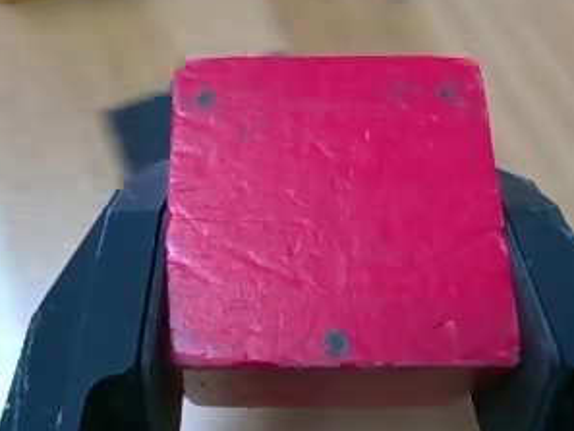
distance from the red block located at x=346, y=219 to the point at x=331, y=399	25 millimeters
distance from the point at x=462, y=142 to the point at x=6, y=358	110 millimeters
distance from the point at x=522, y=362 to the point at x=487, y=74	114 millimeters
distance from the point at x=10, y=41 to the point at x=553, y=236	150 millimeters
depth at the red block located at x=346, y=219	91 millimeters
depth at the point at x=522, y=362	88 millimeters
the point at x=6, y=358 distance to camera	158 millimeters
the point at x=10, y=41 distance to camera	191 millimeters
